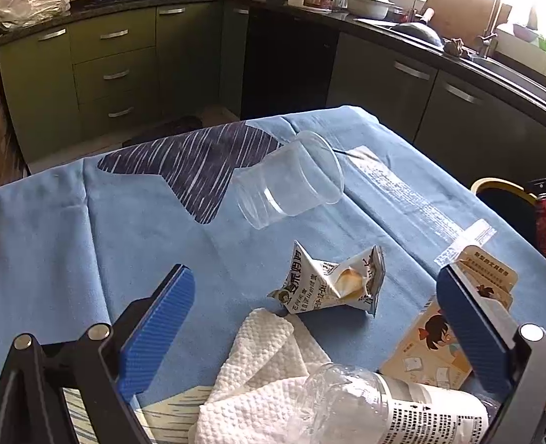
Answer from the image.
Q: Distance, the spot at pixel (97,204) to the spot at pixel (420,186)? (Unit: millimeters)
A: 378
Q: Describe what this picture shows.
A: A two-fingered gripper with blue pads is over a table with a blue cloth, where a clear plastic cup, a crumpled wrapper, a paper towel, a bottle and a piece of printed cardboard lie, with kitchen cabinets behind.
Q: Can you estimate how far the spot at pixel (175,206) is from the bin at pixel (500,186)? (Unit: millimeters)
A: 569
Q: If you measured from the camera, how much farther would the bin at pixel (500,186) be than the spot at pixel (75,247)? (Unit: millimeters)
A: 232
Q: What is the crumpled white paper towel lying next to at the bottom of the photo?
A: A clear plastic bottle
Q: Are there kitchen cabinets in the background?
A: Yes, there are
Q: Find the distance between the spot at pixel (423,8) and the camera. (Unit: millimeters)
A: 1037
